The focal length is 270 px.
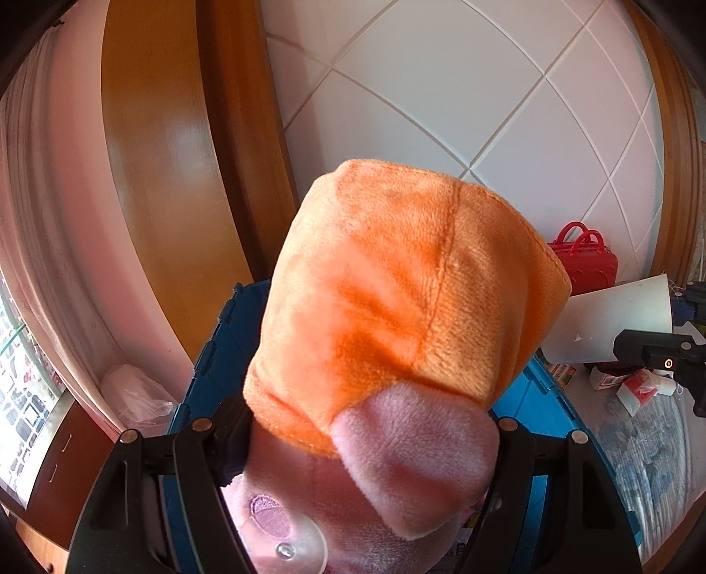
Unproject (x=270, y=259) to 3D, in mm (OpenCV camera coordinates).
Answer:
(-184, -89, 589)

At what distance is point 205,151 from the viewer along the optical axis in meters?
0.411

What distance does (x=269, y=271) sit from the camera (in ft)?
1.988

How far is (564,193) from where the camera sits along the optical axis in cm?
59.2

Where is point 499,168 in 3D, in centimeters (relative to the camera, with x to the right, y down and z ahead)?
(38.7, -34.2, 57.6)

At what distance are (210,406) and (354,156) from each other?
0.578 meters

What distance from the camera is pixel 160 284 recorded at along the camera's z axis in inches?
21.80

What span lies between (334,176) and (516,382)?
0.274 m

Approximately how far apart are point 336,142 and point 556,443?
65.0 centimetres

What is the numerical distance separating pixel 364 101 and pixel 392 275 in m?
0.624

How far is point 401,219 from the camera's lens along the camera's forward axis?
0.241 ft

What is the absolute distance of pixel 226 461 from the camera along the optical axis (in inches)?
2.42

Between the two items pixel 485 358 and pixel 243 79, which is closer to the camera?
pixel 485 358

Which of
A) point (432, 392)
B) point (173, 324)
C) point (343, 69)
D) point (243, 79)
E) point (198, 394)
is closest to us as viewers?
point (432, 392)

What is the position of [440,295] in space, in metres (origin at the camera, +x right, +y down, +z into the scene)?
(0.021, -0.001, 0.064)

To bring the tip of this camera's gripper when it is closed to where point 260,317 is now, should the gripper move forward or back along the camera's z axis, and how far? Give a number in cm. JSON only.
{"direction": "forward", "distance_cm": 39.7}

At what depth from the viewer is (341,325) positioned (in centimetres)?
6.9

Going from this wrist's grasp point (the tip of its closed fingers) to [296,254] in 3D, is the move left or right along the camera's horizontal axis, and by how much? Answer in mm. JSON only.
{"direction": "left", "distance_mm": 17}

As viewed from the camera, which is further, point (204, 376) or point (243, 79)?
point (243, 79)

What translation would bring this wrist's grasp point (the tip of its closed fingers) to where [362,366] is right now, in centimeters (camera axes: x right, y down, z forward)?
(0.3, -1.9, -6.6)

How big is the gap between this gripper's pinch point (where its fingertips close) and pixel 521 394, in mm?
222

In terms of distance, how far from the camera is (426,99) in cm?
49.7

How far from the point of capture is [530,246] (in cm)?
7.8

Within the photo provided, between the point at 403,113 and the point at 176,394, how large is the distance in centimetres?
136.0

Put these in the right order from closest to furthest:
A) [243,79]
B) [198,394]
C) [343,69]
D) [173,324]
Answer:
[198,394] → [243,79] → [343,69] → [173,324]

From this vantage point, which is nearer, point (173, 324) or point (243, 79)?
point (243, 79)

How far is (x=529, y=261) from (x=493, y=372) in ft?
0.139
